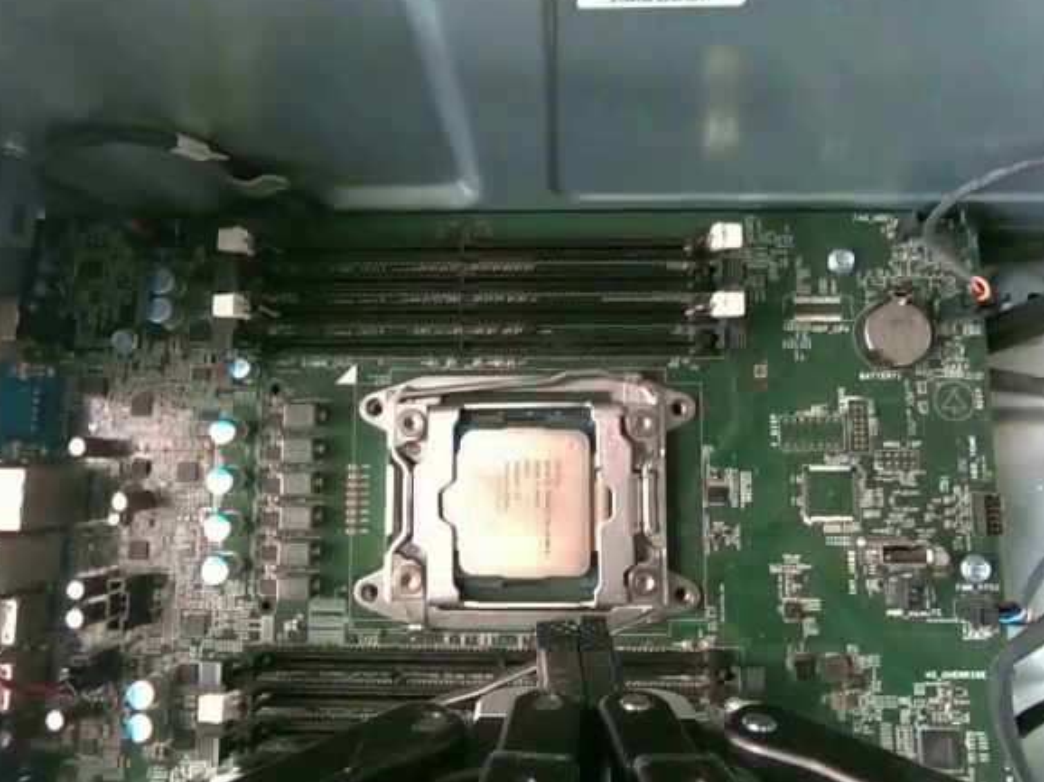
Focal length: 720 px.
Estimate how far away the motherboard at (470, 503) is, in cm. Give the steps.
Actual size ≈ 28.0 cm
Edges: (80, 505), (999, 501)
Size in the image = √((999 − 80)² + (505 − 501)²) = 919 px
Depth = focal length × actual size / size in the image = 720 × 28.0 / 919 = 21.9 cm
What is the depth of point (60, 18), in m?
0.135
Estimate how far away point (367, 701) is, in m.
0.208
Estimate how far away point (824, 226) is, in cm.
22.6
